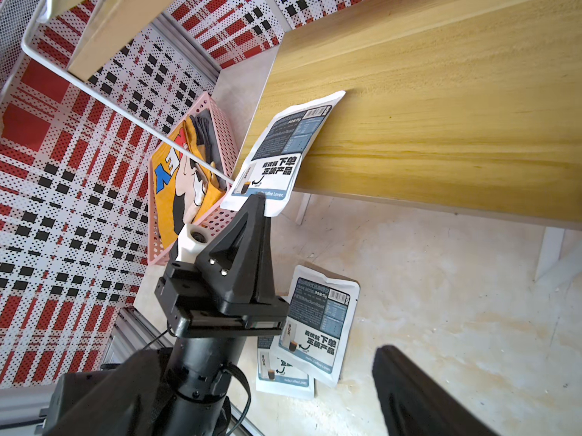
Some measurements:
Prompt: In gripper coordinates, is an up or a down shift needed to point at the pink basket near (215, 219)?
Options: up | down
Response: down

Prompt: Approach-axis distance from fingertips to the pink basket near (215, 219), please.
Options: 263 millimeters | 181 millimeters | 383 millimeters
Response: 383 millimeters

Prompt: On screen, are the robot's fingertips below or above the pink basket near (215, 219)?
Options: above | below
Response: below

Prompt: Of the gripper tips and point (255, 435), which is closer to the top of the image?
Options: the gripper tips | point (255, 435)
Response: the gripper tips

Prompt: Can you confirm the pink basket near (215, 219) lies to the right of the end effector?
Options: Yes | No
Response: No

